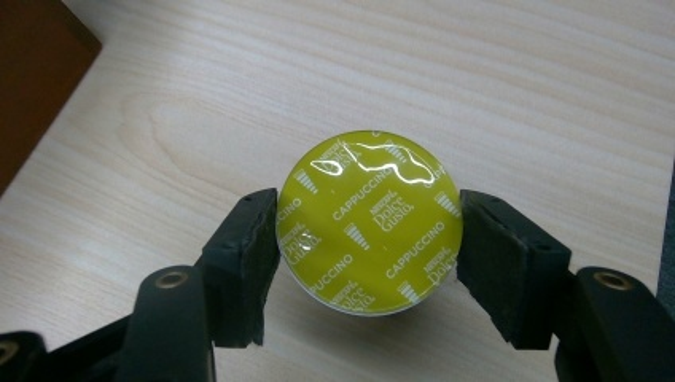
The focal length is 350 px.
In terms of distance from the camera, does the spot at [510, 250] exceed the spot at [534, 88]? No
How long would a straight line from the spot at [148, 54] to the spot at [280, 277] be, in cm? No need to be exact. 12
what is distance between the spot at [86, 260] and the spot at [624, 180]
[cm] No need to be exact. 22
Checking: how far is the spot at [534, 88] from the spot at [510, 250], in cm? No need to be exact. 11
